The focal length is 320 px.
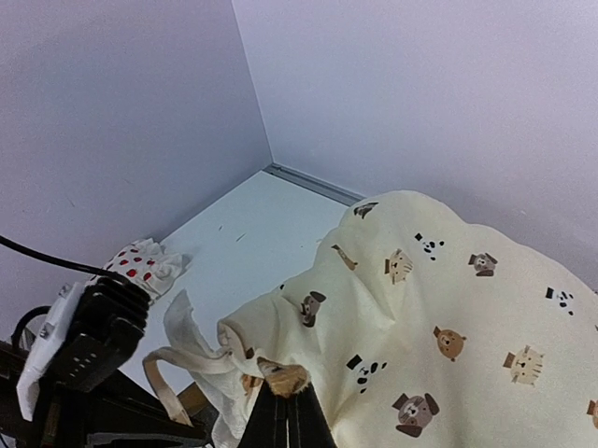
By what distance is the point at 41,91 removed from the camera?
1.310ft

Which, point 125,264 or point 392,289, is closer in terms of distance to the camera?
point 392,289

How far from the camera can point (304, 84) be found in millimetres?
607

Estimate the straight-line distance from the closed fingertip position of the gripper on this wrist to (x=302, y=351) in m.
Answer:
0.156

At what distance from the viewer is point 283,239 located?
1.992ft

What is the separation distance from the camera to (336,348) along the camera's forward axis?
243mm

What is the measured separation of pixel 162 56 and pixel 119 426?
0.622m

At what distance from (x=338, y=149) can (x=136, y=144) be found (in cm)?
41.4

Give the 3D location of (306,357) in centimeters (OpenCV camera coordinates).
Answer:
(1.0, 10.5, 23.8)

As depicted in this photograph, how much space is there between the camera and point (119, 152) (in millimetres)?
556

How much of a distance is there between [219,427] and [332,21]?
583 millimetres

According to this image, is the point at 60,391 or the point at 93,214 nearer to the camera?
the point at 60,391

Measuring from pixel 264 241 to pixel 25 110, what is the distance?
0.511m

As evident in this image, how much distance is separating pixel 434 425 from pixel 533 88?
1.308 ft

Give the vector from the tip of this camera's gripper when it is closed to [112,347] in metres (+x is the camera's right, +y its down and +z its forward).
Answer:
(-0.064, -0.008, 0.003)

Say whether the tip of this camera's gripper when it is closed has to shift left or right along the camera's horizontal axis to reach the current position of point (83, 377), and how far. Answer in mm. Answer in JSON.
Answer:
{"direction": "left", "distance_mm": 85}

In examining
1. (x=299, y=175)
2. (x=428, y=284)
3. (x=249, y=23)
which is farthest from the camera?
(x=299, y=175)

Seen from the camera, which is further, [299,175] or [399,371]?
[299,175]

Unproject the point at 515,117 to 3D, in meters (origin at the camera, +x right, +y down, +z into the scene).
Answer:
(0.303, -0.146, 0.348)

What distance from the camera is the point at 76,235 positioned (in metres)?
0.542

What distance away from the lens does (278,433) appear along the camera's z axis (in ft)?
0.219

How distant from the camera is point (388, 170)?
586 mm

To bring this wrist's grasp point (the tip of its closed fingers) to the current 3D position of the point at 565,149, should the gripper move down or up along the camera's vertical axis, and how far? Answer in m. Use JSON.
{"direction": "up", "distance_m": 0.152}

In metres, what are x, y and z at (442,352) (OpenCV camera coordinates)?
(0.116, 0.099, 0.217)

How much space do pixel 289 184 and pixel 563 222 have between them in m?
0.569

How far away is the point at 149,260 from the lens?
22.35 inches

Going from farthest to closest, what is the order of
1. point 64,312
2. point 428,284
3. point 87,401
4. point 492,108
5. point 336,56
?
point 336,56 → point 492,108 → point 428,284 → point 87,401 → point 64,312
